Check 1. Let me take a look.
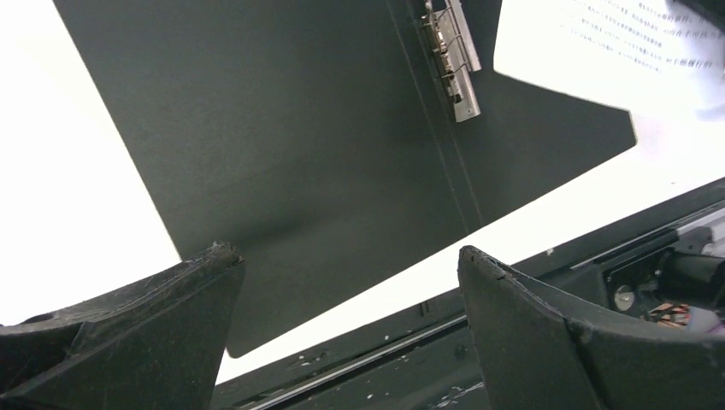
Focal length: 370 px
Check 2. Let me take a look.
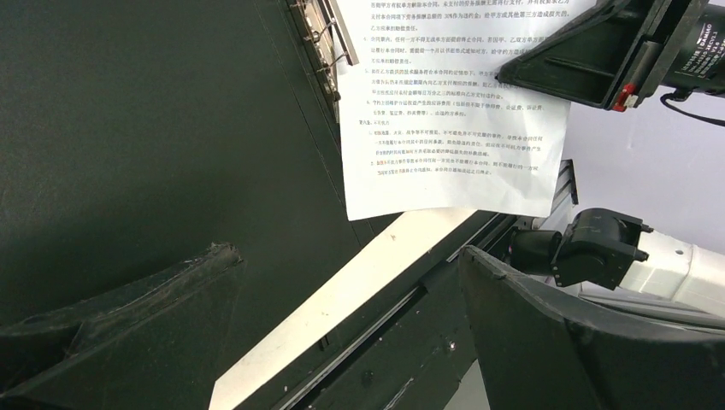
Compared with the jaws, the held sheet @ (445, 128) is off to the right.
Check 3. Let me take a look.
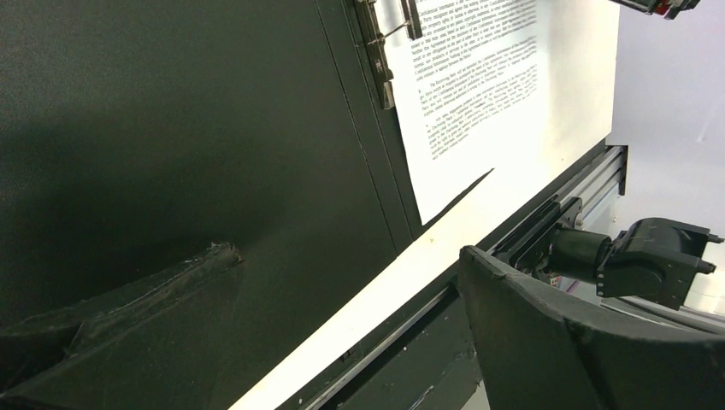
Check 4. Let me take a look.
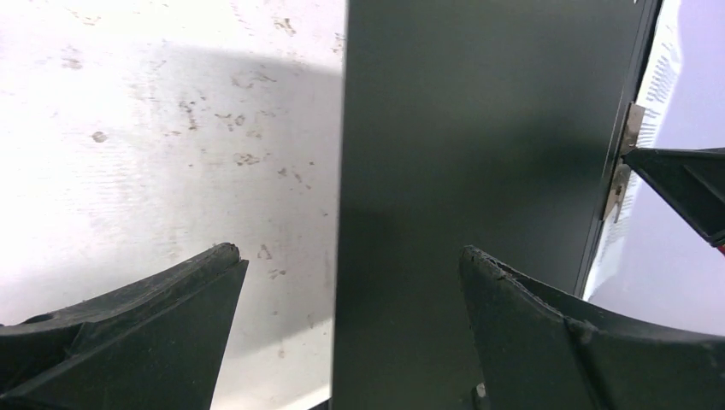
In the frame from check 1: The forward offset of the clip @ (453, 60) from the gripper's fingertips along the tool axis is 237 millimetres.
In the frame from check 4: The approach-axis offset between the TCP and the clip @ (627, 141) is 156 millimetres.
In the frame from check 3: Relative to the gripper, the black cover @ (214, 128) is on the left.
